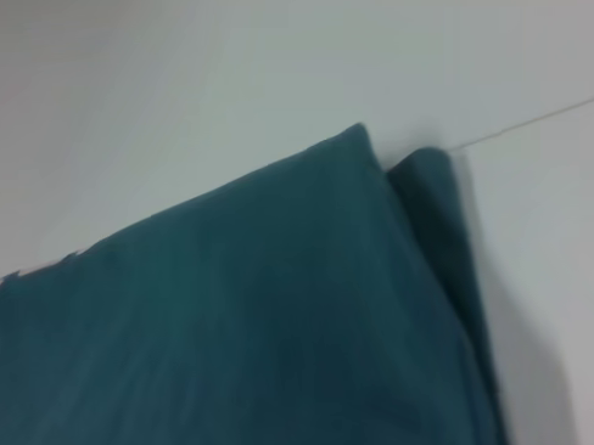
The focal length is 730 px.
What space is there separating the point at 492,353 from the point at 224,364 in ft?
0.370

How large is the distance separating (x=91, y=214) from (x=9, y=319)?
7.8 cm

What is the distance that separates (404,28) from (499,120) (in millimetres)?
111

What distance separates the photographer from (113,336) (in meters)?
0.361

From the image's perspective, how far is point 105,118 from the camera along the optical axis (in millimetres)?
527

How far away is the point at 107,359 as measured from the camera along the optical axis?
35.2cm

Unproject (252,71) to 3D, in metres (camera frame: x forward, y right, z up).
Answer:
(0.471, -0.028, 0.097)

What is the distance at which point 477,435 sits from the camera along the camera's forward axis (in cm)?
24.3

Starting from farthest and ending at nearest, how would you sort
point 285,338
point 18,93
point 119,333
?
point 18,93, point 119,333, point 285,338

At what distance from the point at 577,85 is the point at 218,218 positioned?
7.17 inches

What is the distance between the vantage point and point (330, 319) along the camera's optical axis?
301 mm

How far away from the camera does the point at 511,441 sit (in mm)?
239

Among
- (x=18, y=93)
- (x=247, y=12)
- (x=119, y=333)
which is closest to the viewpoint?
(x=119, y=333)

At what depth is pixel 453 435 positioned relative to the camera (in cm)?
24.6

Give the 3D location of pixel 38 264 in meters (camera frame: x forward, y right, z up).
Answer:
(0.439, -0.155, -0.025)

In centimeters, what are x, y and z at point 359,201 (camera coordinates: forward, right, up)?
(33.8, 2.9, 1.0)

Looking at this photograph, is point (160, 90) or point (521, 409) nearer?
point (521, 409)

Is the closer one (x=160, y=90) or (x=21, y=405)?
(x=21, y=405)

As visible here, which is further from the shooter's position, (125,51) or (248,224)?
(125,51)

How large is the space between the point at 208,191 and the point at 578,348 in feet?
0.719

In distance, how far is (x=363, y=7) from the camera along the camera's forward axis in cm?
45.9

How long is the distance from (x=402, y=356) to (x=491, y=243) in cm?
5.9

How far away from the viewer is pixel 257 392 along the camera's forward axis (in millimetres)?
295
